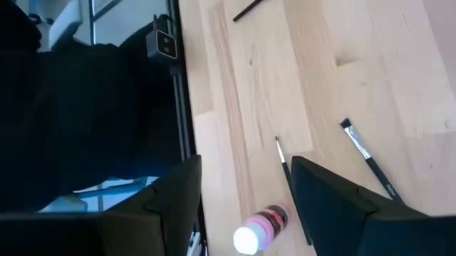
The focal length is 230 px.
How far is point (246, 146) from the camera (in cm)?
34.2
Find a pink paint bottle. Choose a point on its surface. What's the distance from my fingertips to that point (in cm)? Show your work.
Where the fingertips would meet: pixel (249, 165), depth: about 10.9 cm
Pink paint bottle: pixel (254, 237), depth: about 22.0 cm
Ahead = object depth - fingertip depth = 22.0 - 10.9 = 11.1 cm
Right of the fingertips: about 1.5 cm
Down from the fingertips: about 8.8 cm
Distance = sqrt(ahead^2 + right^2 + down^2) = sqrt(11.1^2 + 1.5^2 + 8.8^2) = 14.2 cm
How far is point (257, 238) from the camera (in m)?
0.22
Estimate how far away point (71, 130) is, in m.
0.53
